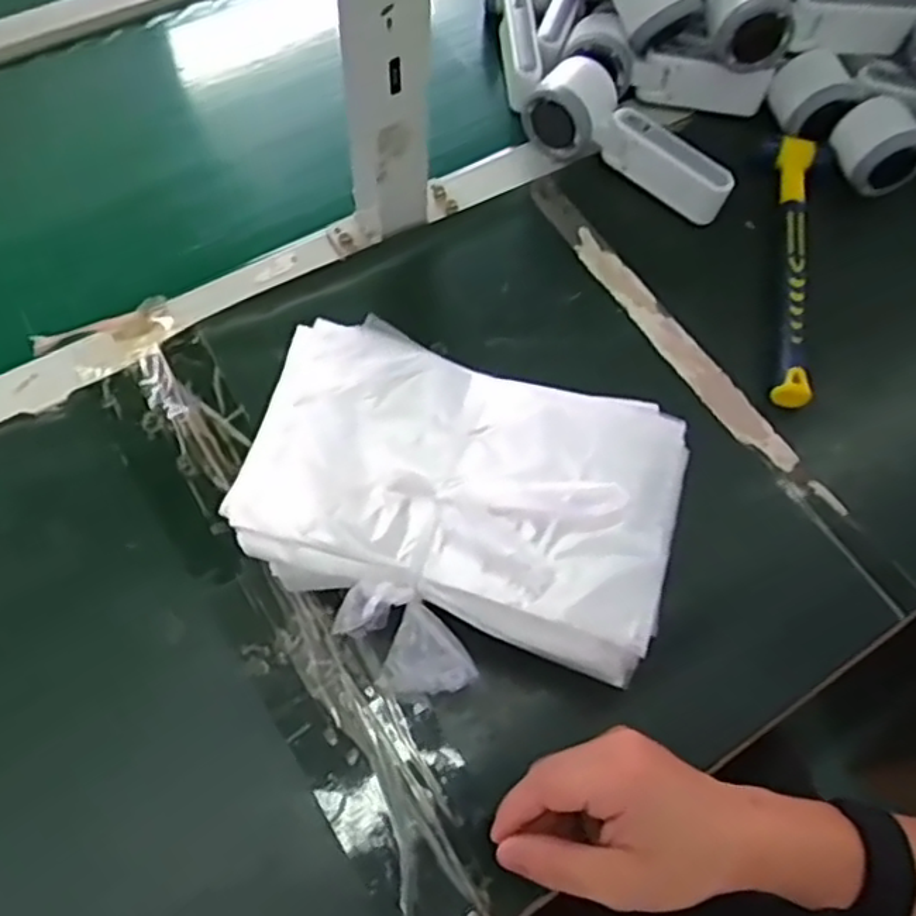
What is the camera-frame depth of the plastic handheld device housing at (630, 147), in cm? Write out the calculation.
Edge pixels: (541, 81), (709, 223)
Real span across the view ≈ 16.7 cm
Span in the image = √((709 − 541)² + (223 − 81)²) = 220 px
Focal length ≈ 810 px
Distance from the camera = focal length × real span / span in the image = 810 × 16.7 / 220 = 61.5 cm
